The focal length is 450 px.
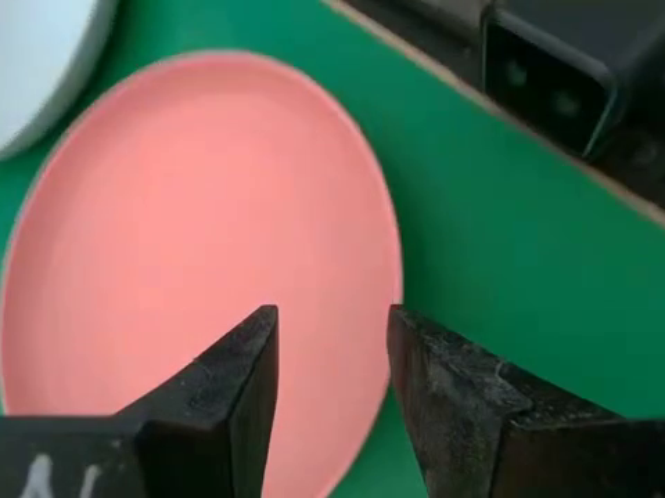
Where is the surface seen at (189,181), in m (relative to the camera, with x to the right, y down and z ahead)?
(-0.068, -0.032, 0.208)

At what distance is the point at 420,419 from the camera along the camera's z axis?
0.09m

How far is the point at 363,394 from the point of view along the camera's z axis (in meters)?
0.15

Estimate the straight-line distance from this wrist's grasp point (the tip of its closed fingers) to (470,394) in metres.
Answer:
0.04

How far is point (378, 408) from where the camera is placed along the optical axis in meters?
0.15

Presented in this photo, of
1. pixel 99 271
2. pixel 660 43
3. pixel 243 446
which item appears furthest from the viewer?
pixel 99 271

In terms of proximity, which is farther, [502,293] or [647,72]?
[502,293]

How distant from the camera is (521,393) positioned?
0.218 ft

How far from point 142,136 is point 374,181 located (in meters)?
0.13

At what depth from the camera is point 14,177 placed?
272 millimetres

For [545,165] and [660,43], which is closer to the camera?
[660,43]

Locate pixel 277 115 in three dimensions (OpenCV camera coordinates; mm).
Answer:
(-24, -57, 189)

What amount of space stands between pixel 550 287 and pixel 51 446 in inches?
5.80

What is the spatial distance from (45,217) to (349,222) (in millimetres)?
166

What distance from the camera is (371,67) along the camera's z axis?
19.0cm

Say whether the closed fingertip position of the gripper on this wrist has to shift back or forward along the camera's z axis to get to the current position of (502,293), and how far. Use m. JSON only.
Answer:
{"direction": "forward", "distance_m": 0.043}

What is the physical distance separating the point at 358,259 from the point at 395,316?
0.197ft

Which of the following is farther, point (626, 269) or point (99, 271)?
point (99, 271)

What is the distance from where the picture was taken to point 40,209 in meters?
0.22

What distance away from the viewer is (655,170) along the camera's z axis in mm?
146

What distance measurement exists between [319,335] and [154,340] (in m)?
0.08

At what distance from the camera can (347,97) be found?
7.57 inches

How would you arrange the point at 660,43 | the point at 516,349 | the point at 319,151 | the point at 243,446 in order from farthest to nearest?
1. the point at 319,151
2. the point at 516,349
3. the point at 660,43
4. the point at 243,446

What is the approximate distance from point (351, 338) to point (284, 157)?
8.0 centimetres

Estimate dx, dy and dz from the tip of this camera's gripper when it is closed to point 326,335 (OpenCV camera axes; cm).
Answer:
(-0.4, 1.2, 5.7)

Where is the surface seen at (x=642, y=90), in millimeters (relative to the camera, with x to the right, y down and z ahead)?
(85, -44, 130)

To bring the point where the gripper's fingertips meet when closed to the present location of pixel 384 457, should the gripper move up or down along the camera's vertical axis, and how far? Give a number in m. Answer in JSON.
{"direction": "down", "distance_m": 0.053}
